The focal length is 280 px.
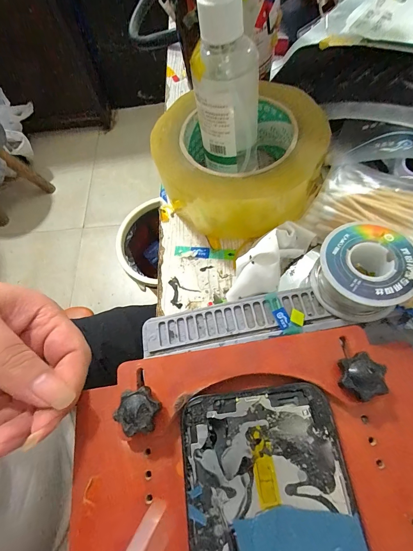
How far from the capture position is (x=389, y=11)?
0.21 m

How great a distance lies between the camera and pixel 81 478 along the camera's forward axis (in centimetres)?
14.9

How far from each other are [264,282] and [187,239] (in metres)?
0.07

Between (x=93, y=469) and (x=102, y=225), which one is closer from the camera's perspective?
(x=93, y=469)

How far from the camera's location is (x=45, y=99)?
112.3 cm

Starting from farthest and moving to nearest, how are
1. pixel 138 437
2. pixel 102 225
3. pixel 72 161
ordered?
1. pixel 72 161
2. pixel 102 225
3. pixel 138 437

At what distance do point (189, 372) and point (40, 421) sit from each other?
3.05 inches

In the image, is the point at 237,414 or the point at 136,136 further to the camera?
the point at 136,136

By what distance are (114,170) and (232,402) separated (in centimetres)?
133.7

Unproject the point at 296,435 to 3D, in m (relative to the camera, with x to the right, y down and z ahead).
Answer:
(0.046, 0.081, 0.144)

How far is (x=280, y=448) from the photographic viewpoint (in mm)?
142

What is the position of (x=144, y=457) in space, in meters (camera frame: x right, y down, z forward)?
(-0.033, 0.096, 0.151)

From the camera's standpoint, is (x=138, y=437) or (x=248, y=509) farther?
(x=138, y=437)

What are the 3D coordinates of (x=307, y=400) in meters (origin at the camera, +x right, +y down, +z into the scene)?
(0.053, 0.066, 0.150)

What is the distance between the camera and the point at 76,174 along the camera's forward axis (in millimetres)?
1298

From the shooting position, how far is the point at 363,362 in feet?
0.48

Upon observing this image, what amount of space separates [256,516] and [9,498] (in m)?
0.22

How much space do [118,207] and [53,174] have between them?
0.37m

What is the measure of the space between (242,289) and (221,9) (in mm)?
150

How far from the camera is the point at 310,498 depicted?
133 mm

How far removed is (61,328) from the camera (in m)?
0.18

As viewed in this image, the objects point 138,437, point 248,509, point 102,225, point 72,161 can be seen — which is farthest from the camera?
point 72,161

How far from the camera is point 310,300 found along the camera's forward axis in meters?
0.19
